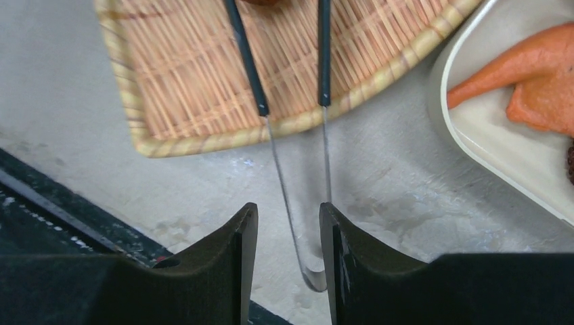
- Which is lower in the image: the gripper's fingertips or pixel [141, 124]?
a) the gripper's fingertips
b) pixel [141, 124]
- a
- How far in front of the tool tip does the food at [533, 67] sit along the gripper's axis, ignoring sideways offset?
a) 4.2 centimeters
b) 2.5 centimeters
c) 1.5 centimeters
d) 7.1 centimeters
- a
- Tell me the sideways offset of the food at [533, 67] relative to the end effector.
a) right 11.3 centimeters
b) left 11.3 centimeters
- a
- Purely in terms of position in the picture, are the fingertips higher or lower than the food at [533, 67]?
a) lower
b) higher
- a
